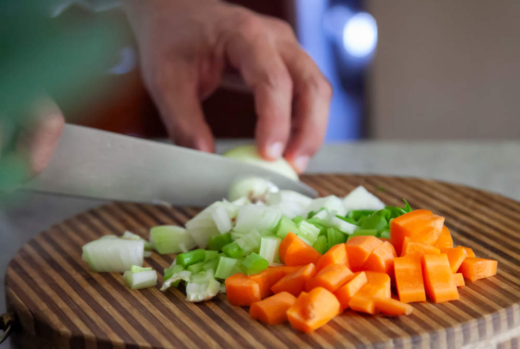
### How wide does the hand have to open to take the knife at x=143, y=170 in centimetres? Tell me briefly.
The true width of the knife at x=143, y=170 is 4.1cm.

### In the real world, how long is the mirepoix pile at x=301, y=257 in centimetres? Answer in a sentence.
The longest measurement of the mirepoix pile at x=301, y=257 is around 22.2cm.

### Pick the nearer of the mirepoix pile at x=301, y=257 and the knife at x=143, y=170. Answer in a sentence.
From the camera's viewpoint, the closer of the mirepoix pile at x=301, y=257 and the knife at x=143, y=170 is the mirepoix pile.

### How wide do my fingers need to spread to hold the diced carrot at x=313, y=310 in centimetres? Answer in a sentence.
The real width of the diced carrot at x=313, y=310 is roughly 2.5cm.

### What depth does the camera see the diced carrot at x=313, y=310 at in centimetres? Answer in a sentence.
Seen from the camera, the diced carrot at x=313, y=310 lies at a depth of 38.5cm.

